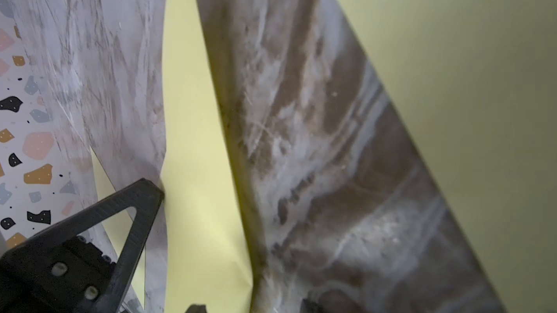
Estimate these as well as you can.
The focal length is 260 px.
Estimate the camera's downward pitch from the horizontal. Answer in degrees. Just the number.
45
